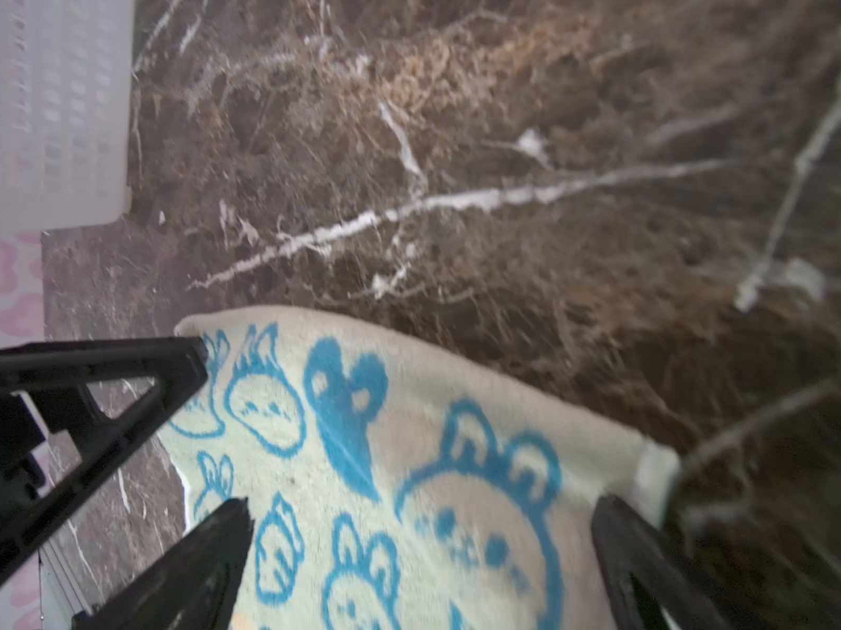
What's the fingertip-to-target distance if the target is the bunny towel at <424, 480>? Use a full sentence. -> From the fingertips, the distance to the bunny towel at <424, 480> comes to 0.033m.
